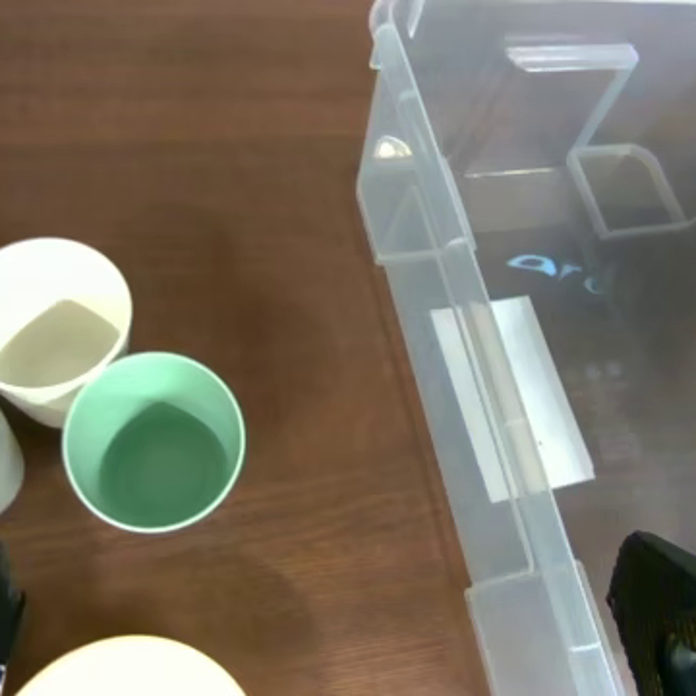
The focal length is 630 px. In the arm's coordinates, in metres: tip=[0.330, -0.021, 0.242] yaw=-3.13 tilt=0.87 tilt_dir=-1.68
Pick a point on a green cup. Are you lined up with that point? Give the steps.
Green cup: at (153, 435)
Where the gripper would land if it went straight down: (248, 606)
Offset right in the image ≈ -0.056 m
Offset up in the image ≈ 0.086 m
Image right, in the arm's axes = (cos(yaw), sin(yaw)) = (cos(-3.13), sin(-3.13)) = (-1.000, -0.012)
Image up, in the arm's axes = (-sin(yaw), cos(yaw)) = (0.012, -1.000)
Move = offset right × image right + offset up × image up = -0.056 × (-1.000, -0.012) + 0.086 × (0.012, -1.000) = (0.057, -0.085) m
Target = tip + move = (0.330, -0.021) + (0.057, -0.085) = (0.387, -0.106) m
Distance to move = √(0.057² + (-0.085)²) = 0.102 m
Lined up (within 0.02 m)? 0.102 ≥ 0.02, so no
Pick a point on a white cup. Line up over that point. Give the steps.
White cup: at (41, 306)
Where the gripper would land if it went straight down: (248, 606)
Offset right in the image ≈ -0.117 m
Offset up in the image ≈ 0.144 m
Image right, in the arm's axes = (cos(yaw), sin(yaw)) = (cos(-3.13), sin(-3.13)) = (-1.000, -0.012)
Image up, in the arm's axes = (-sin(yaw), cos(yaw)) = (0.012, -1.000)
Move = offset right × image right + offset up × image up = -0.117 × (-1.000, -0.012) + 0.144 × (0.012, -1.000) = (0.119, -0.143) m
Target = tip + move = (0.330, -0.021) + (0.119, -0.143) = (0.449, -0.164) m
Distance to move = √(0.119² + (-0.143)²) = 0.186 m
Already lined up (within 0.02 m)? 0.186 ≥ 0.02, so no
